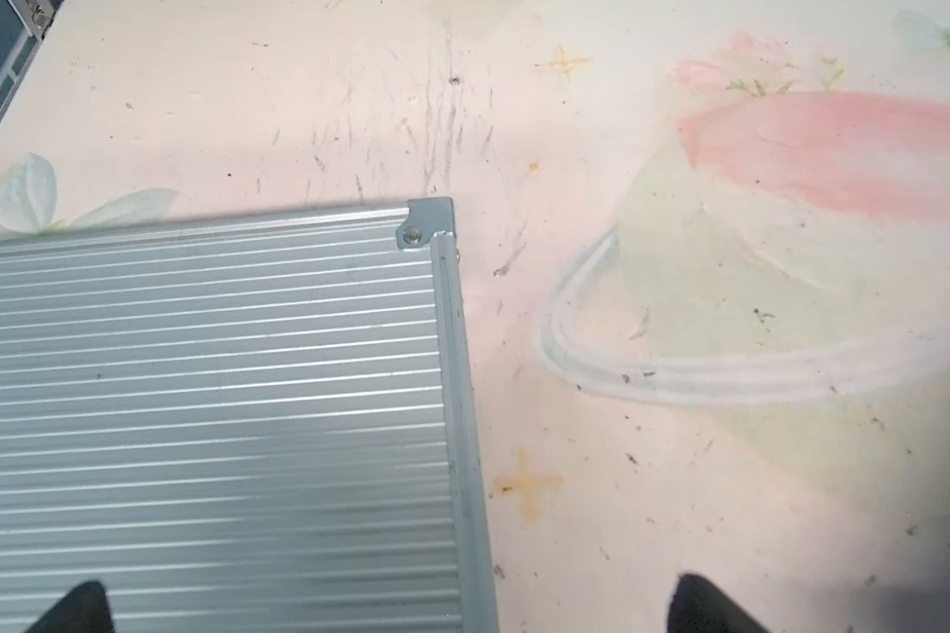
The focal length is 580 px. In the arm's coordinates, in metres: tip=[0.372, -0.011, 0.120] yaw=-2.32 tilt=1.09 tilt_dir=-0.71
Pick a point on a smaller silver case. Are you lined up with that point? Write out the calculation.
Smaller silver case: pixel (135, 438)
Where the gripper would land, going straight down: (424, 614)
Offset right in the image ≈ -0.108 m
Offset up in the image ≈ 0.055 m
Image right, in the arm's axes = (cos(yaw), sin(yaw)) = (cos(-2.32), sin(-2.32)) = (-0.681, -0.732)
Image up, in the arm's axes = (-sin(yaw), cos(yaw)) = (0.732, -0.681)
Move = offset right × image right + offset up × image up = -0.108 × (-0.681, -0.732) + 0.055 × (0.732, -0.681) = (0.114, 0.042) m
Target = tip + move = (0.372, -0.011) + (0.114, 0.042) = (0.486, 0.031) m
Length of the move = √(0.114² + 0.042²) = 0.121 m
Lined up (within 0.02 m)? 0.121 ≥ 0.02, so no
